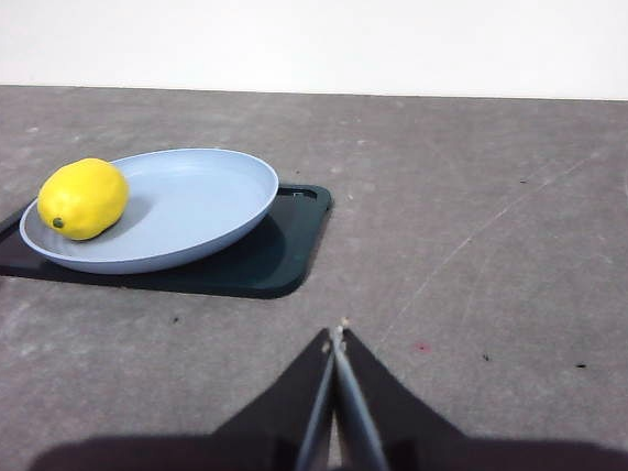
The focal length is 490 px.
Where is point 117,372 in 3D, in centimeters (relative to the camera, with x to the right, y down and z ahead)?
(-11.3, 7.9, 29.1)

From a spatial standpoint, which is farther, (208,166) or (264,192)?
(208,166)

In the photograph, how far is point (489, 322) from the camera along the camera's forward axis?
309mm

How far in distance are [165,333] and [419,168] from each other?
12.23 inches

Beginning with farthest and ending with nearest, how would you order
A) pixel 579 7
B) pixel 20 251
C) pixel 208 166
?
pixel 579 7, pixel 208 166, pixel 20 251

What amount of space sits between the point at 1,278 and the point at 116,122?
0.34m

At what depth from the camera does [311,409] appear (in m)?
0.09

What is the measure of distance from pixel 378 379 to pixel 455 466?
4.5cm

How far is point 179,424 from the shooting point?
0.843ft

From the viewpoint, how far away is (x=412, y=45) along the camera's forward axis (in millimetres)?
699

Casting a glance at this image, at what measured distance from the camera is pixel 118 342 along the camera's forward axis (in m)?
0.31

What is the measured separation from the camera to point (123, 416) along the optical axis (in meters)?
0.26

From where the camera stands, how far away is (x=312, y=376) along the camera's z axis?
3.92 inches

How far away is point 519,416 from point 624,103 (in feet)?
1.91

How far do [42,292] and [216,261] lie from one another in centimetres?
12.1

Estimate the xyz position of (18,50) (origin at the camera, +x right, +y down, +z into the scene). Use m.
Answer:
(-0.476, -0.299, 0.828)

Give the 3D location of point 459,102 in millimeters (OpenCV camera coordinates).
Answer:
(204, -186, 694)

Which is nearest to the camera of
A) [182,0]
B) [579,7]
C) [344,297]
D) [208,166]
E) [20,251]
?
[344,297]

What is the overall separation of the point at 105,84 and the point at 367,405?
0.86 m

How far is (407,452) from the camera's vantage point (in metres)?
0.06

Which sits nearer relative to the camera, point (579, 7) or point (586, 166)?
point (586, 166)

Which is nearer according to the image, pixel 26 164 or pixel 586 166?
pixel 586 166

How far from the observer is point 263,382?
27.7 cm
